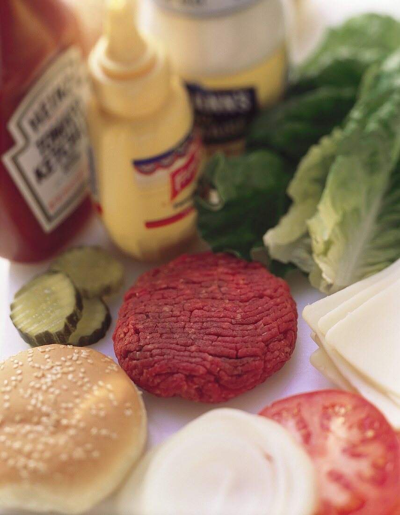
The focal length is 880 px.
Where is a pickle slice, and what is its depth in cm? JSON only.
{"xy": [47, 309], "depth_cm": 49.5}
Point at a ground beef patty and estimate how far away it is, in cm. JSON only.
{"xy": [205, 328], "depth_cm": 47.2}
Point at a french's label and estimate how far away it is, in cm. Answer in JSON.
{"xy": [172, 176], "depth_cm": 52.3}
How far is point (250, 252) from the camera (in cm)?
52.7
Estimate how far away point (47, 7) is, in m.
0.512
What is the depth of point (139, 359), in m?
0.466
